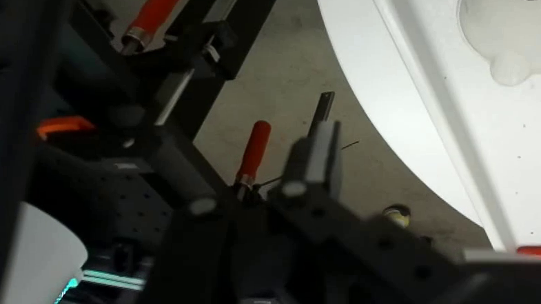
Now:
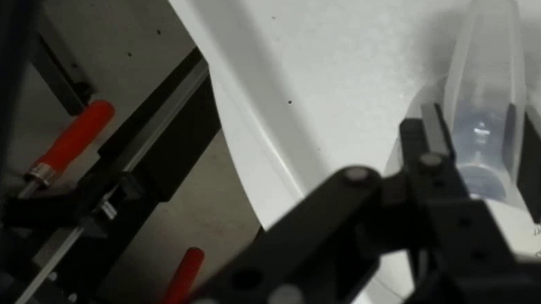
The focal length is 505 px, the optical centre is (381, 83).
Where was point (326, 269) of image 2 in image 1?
on the gripper
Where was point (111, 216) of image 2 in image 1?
[216, 59]
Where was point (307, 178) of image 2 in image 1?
[397, 3]
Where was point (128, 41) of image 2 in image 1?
out of view
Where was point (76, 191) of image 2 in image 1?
[177, 42]
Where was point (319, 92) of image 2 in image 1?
out of view
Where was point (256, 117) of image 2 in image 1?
out of view
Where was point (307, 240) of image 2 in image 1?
on the gripper
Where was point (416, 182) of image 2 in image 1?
on the gripper
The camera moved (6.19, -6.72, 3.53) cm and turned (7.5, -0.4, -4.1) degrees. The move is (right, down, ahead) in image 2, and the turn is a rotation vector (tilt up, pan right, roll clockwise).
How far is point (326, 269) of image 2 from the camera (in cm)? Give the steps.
Same point in image 1: it moves with the camera, so can't triangulate
Estimated depth ≈ 10.2 cm
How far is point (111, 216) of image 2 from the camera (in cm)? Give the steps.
Same point in image 1: (216, 59)
Lens distortion: small
Corrected for the turn = (216, 59) rotated by (-7.5, 0.4, 4.1) degrees = (220, 114)
Parallax in x = 220 − 111 = 109 px
Pixels from centre = 220 − 381 = -161 px
Depth = (focal length × move right − pixels from centre × move ahead) / parallax = (505 × 6.19 − (-161) × 3.53) / 109 = (3125.95 − (-568.33)) / 109 = 3694.28 / 109 = 33.9 cm
